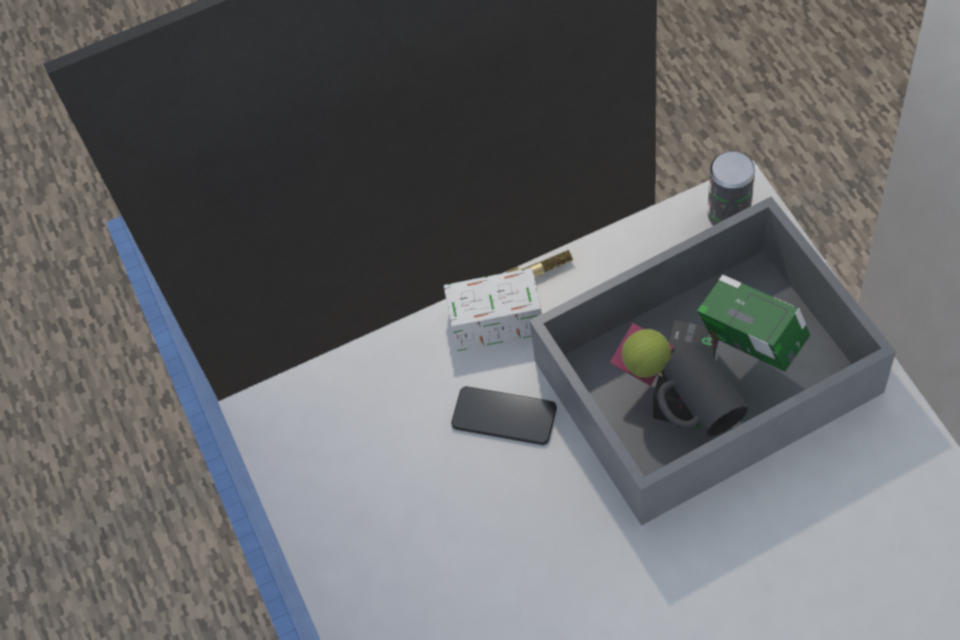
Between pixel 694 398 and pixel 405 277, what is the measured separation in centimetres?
92.2

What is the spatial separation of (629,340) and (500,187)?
0.73 metres

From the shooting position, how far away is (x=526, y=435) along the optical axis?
2190mm

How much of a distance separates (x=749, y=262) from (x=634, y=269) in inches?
8.79

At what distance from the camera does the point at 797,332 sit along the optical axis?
2.07m

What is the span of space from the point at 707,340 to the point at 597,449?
0.22 meters

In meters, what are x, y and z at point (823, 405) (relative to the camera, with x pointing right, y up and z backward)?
(0.468, -0.117, -2.100)

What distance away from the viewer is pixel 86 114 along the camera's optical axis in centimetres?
217.3

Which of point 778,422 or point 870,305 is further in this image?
point 870,305

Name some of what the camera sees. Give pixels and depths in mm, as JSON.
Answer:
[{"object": "box", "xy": [492, 308], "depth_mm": 2224}, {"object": "phone", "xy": [504, 415], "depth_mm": 2209}]

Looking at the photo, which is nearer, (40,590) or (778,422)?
(778,422)

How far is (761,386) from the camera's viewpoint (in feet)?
7.22

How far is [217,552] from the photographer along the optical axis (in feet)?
9.94

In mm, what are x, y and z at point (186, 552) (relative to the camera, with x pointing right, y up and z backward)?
(-579, -458, -3036)

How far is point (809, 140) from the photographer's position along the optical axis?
11.136ft

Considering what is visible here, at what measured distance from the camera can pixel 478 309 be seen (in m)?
2.23

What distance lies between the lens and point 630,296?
2.22 m

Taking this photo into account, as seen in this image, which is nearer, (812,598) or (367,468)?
(812,598)
